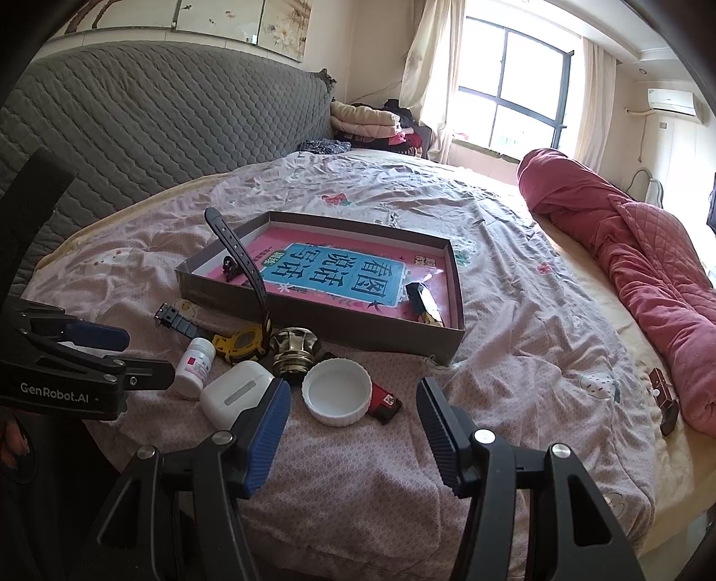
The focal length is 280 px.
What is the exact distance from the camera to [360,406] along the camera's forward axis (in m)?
0.181

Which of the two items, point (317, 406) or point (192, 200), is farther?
point (192, 200)

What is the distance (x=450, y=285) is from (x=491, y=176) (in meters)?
2.865

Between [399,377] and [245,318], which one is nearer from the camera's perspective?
[399,377]

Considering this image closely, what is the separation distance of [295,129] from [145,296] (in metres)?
1.383

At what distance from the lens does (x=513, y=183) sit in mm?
2366

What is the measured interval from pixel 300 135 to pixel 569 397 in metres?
1.602

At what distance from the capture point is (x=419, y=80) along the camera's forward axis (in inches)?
75.16

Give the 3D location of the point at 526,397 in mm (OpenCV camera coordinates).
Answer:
(137, 68, 182)

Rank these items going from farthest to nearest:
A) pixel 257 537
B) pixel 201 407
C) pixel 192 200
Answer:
pixel 192 200 → pixel 201 407 → pixel 257 537

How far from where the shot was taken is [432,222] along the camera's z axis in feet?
1.853

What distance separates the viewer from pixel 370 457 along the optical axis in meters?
0.162

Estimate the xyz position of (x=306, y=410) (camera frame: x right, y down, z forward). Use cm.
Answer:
(-3.5, 7.0, 18.7)

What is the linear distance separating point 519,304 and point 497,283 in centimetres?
6.2

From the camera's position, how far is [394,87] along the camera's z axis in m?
2.070

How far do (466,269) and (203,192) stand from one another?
2.110 ft

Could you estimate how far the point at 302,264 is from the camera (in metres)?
0.344

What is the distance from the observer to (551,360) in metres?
0.258

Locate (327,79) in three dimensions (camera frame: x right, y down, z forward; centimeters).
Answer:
(-20.2, -167.7, 143.9)

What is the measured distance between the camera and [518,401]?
0.184 metres

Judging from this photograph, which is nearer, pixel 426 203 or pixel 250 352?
pixel 250 352

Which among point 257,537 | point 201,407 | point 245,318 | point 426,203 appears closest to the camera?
point 257,537

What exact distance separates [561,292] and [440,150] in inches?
101.21
